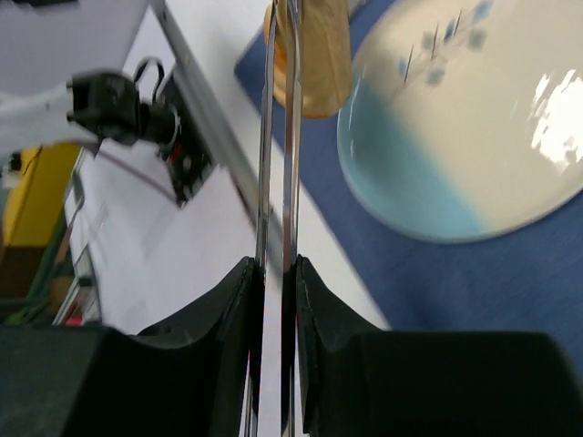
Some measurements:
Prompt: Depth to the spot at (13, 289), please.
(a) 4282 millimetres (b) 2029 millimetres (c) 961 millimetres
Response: (a)

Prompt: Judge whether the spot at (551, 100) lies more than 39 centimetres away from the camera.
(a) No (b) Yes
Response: (a)

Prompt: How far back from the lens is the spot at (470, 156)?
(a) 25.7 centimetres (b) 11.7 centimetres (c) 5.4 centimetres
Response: (a)

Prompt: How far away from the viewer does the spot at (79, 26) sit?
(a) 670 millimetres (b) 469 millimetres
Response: (a)

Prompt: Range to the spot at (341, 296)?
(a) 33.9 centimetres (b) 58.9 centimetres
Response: (a)

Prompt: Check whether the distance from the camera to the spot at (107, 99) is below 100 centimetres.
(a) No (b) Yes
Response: (b)

